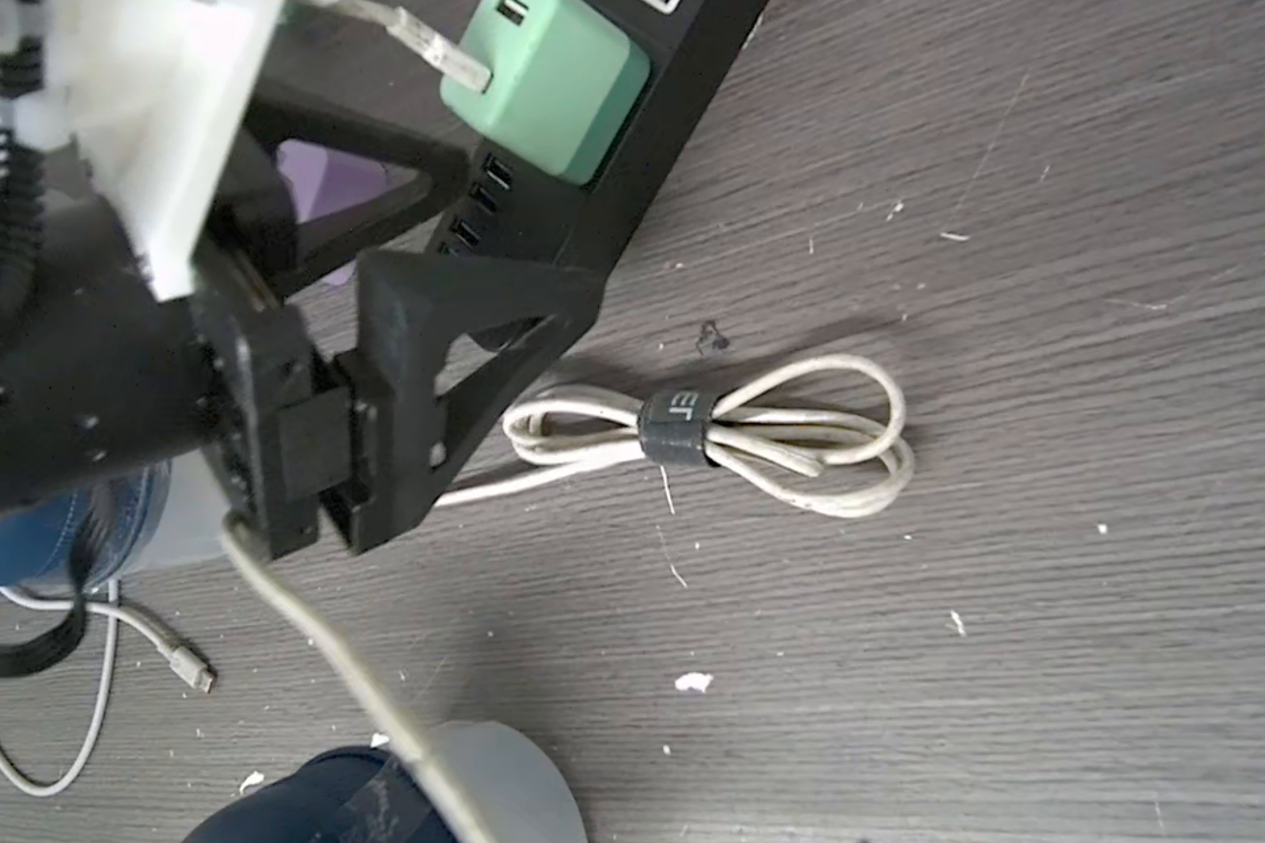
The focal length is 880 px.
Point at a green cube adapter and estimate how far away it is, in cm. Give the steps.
Location: (556, 100)
Edges: (467, 29), (626, 117)
Apparent size = sqrt((626 - 467)^2 + (117 - 29)^2) = 182 px
True size ≈ 4.8 cm
Distance from the camera = focal length * true size / apparent size = 880 * 4.8 / 182 = 23.2 cm
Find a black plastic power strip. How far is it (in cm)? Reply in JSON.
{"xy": [520, 214], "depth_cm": 26.4}
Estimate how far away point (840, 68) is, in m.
0.26
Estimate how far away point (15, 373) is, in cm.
16.8
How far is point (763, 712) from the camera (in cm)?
26.4
